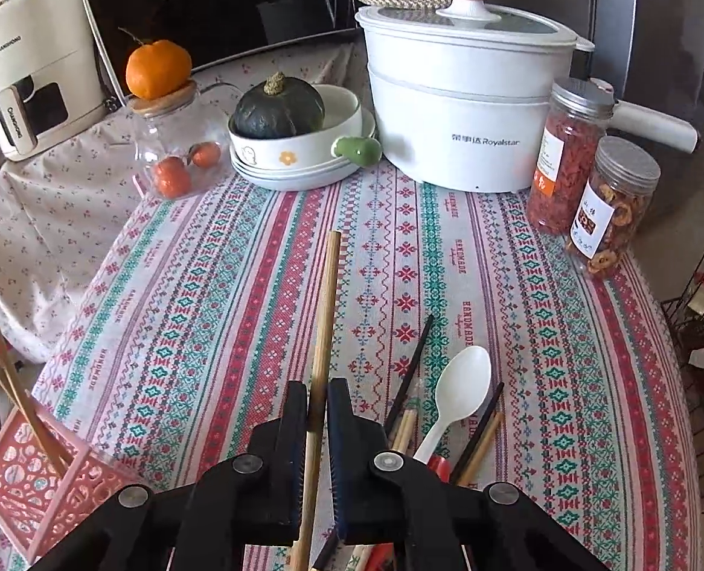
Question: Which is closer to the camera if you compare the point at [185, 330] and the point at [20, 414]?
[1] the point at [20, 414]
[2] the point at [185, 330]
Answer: 1

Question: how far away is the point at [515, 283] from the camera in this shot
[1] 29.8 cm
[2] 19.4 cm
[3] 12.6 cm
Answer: 1

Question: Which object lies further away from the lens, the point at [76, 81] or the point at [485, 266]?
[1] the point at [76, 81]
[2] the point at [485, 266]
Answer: 1

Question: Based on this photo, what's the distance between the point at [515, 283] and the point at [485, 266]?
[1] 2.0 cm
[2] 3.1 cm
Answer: 2

